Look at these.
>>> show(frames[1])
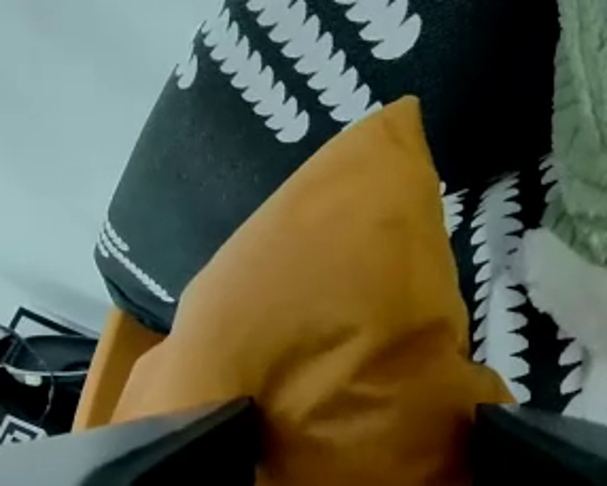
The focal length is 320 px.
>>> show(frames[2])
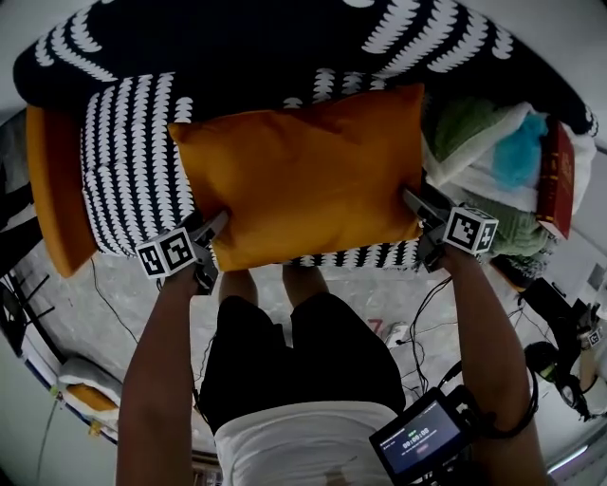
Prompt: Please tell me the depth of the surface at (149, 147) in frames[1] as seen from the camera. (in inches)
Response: approximately 17.0 inches

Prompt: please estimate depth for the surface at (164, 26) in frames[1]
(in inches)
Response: approximately 13.2 inches

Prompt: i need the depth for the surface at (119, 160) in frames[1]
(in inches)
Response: approximately 20.4 inches

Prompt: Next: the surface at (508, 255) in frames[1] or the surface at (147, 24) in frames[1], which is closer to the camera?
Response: the surface at (508, 255) in frames[1]

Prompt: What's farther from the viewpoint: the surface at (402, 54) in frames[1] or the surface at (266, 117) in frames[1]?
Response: the surface at (266, 117) in frames[1]

